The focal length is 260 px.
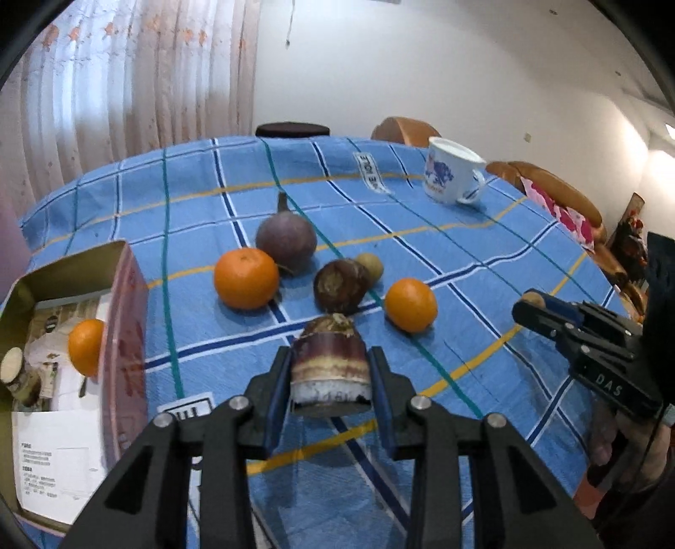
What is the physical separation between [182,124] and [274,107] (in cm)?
114.7

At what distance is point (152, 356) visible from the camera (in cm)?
13.6

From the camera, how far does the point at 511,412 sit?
0.431ft

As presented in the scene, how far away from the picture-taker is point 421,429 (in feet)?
0.224

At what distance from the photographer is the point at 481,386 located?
0.147 m

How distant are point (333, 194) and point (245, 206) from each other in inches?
4.71

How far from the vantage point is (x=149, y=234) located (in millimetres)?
230

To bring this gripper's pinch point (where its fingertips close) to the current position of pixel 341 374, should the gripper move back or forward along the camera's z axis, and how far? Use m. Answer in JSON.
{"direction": "back", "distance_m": 0.037}

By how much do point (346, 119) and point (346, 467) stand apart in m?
2.584

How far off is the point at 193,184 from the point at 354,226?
0.225 metres

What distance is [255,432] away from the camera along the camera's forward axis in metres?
0.067

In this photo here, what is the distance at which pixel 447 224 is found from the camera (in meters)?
0.325

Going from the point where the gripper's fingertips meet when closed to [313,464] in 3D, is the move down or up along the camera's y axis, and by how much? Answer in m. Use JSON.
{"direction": "down", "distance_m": 0.052}

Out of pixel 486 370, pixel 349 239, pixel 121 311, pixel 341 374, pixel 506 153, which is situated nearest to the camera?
pixel 341 374

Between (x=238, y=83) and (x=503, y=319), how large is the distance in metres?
2.383

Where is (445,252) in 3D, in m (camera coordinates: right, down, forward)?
(0.127, -0.040, 0.263)

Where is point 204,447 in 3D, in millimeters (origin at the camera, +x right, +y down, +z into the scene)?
(-34, 43, 55)

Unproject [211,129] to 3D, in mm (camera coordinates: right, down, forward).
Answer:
(-883, -1181, 1498)

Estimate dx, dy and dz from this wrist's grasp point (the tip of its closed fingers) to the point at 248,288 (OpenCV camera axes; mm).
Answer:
(-52, -35, 30)

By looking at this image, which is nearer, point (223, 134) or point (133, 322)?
point (133, 322)

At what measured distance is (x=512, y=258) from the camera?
285mm

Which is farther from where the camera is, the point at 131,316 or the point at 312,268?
the point at 312,268

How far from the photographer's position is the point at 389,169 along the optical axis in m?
0.406

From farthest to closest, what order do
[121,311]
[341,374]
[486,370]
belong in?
1. [486,370]
2. [121,311]
3. [341,374]

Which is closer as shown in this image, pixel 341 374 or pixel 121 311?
pixel 341 374

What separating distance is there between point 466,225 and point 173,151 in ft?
1.467

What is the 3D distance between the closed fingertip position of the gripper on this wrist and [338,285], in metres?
0.058
